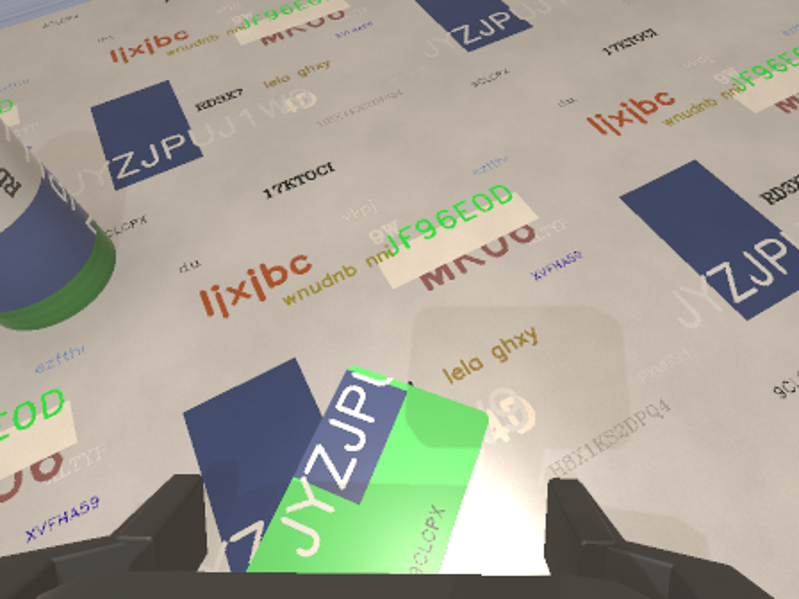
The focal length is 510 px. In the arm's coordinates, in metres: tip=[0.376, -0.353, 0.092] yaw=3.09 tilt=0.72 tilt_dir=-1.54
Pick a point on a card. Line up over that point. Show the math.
Card: at (375, 482)
Spot straight below the gripper: (380, 522)
Error right in the picture: about -0.003 m
Error up in the picture: about 0.012 m
Picture right, in the arm's axes = (cos(yaw), sin(yaw)) = (cos(3.09), sin(3.09)) = (-0.999, 0.052)
Picture up, in the arm's axes = (-sin(yaw), cos(yaw)) = (-0.052, -0.999)
Move = error right * picture right + error up * picture up = -0.003 * (-0.999, 0.052) + 0.012 * (-0.052, -0.999) = (0.002, -0.012) m
Goal = tip + move = (0.376, -0.353) + (0.002, -0.012) = (0.378, -0.365) m
Distance to move = sqrt(0.002^2 + (-0.012)^2) = 0.012 m
Lined up already (within 0.02 m)? 0.012 < 0.02, so yes
